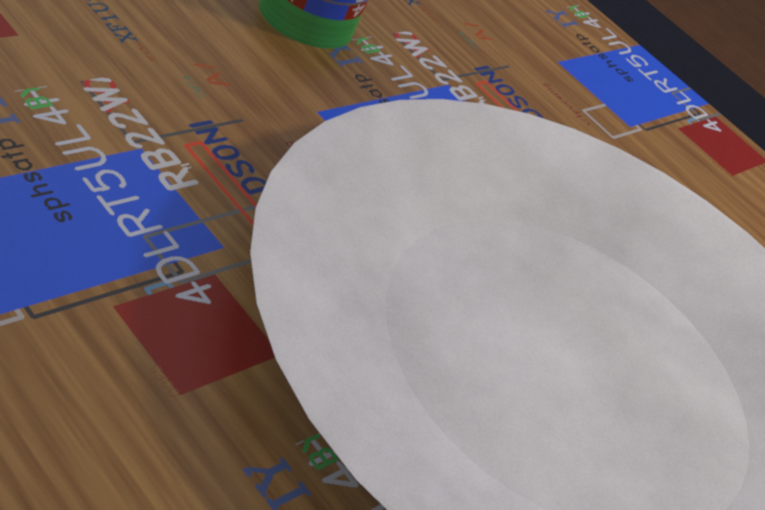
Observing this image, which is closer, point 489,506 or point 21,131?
point 489,506

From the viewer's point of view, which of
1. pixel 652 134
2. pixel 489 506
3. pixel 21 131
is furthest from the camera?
pixel 652 134

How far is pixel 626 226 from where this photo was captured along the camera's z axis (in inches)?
17.99

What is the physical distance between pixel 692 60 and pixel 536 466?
5.568 feet

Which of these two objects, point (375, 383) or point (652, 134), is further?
point (652, 134)

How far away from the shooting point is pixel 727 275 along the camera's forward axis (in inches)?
17.80

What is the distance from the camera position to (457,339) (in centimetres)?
37.7

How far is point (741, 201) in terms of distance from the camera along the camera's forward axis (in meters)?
0.530

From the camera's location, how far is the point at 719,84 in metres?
1.898

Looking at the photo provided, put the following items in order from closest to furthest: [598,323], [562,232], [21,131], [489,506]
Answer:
[489,506] → [21,131] → [598,323] → [562,232]

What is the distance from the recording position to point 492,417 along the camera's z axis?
1.170 ft

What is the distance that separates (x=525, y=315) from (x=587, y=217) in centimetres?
7.2

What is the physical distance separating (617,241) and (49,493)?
255 mm

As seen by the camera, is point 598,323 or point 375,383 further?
point 598,323

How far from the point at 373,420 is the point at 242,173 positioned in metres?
0.121

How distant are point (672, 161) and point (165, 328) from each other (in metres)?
0.289

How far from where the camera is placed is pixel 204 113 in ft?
1.380

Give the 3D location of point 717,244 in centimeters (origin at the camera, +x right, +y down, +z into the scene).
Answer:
(13.7, -0.4, 46.1)

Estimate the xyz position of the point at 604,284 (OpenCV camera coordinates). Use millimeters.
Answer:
(85, 11, 432)

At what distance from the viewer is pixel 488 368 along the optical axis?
373 mm

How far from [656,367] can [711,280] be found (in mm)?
62

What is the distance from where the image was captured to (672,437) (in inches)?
15.08

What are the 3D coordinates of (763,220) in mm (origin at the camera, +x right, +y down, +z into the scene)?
(178, -16, 525)
